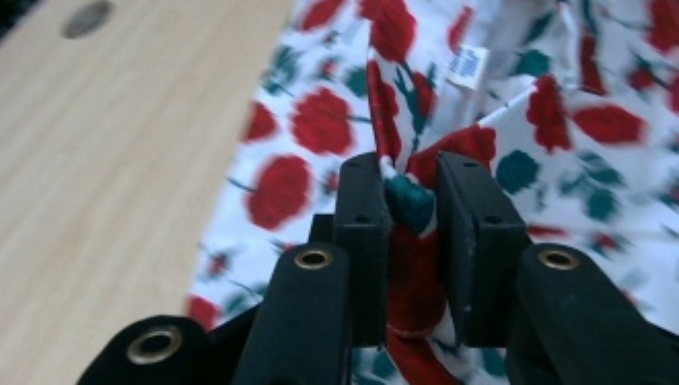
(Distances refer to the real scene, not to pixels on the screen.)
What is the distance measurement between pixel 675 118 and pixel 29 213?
36.5 cm

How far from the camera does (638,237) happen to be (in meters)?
0.169

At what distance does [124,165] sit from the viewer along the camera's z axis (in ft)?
0.960

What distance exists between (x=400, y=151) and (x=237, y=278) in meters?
0.121

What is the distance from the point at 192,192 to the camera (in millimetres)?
262

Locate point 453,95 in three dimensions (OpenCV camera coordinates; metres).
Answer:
(0.044, -0.037, 0.170)

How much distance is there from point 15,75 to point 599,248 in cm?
45.4

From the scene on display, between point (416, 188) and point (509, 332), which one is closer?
point (509, 332)

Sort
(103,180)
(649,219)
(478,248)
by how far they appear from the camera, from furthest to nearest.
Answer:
(103,180) > (649,219) > (478,248)

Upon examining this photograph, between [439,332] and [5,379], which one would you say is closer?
[439,332]

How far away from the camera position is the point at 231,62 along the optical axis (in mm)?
312

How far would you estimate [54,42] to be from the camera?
40.4cm

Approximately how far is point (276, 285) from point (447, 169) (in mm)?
51

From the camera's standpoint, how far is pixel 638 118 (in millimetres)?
184

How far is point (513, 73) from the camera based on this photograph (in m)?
0.190

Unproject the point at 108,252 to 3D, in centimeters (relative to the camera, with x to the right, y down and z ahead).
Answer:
(-12.9, 3.3, 26.0)

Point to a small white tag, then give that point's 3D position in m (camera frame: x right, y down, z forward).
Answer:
(466, 64), at (0.051, -0.051, 0.174)

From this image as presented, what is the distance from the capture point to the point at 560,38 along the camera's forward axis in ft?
0.625
